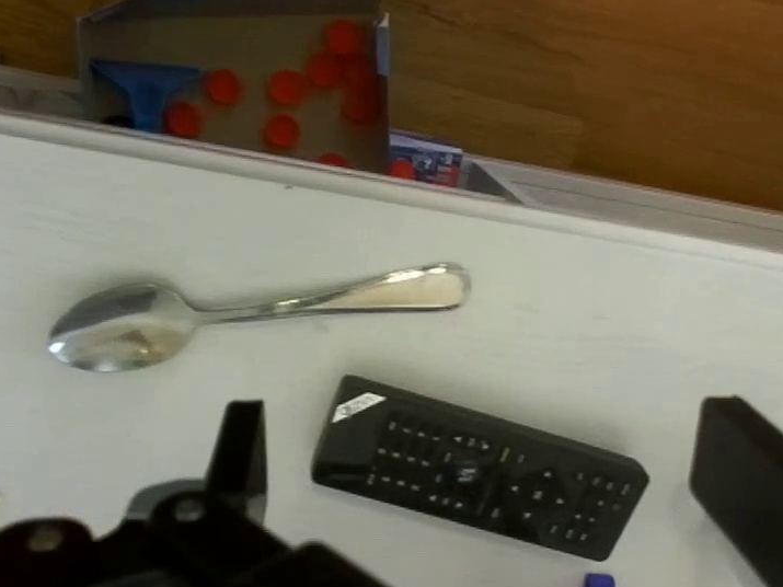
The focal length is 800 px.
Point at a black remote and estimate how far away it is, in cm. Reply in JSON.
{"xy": [484, 467], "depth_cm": 39.0}
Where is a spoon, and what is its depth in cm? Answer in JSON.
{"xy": [123, 327], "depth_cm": 36.3}
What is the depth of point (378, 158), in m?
0.845
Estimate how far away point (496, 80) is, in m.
1.033
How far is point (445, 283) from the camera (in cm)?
38.0
